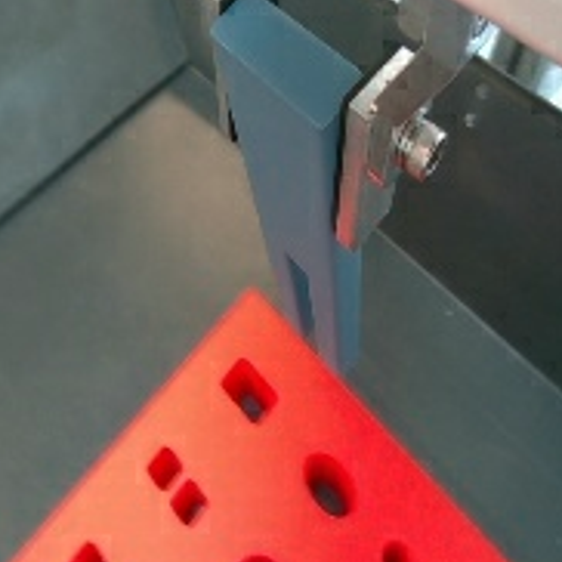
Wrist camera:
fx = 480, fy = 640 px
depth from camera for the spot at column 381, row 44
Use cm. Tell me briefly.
Estimated at 35.8 centimeters.
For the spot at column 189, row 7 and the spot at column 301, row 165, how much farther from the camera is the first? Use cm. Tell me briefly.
Around 38.3 centimeters, I think.
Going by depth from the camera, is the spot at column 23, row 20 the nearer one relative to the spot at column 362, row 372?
No.
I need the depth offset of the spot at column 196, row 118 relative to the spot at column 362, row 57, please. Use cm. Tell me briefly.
About 14.4 centimeters.
